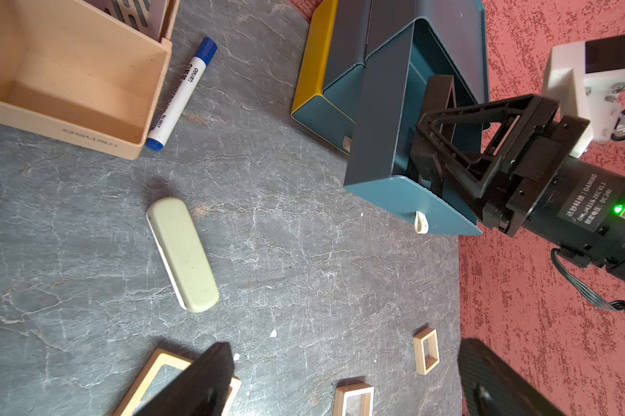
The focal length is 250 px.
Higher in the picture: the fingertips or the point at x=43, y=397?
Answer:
the fingertips
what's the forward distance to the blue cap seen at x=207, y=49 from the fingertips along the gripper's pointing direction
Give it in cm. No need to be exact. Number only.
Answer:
28
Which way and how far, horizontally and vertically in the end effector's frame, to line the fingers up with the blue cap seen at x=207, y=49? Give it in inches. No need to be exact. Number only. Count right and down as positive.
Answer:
-6, -5
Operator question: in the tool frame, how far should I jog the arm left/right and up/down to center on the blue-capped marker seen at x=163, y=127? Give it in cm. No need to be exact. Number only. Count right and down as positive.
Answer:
-18, -5
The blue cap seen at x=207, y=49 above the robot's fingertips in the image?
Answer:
yes
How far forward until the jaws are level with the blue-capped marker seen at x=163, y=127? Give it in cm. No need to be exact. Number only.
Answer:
20
